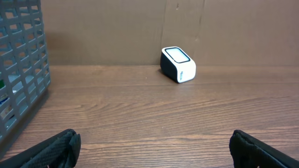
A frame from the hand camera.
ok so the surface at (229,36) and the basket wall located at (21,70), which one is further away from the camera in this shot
It would be the surface at (229,36).
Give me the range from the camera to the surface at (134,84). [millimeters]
Depth: 496 mm.
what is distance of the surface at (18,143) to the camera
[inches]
Close to 10.8 in.
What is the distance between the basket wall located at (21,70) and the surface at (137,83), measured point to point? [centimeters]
30.1 cm
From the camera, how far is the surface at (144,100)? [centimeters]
It's about 41.9 cm away.
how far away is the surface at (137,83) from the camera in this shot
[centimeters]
Somewhere near 50.0 cm.
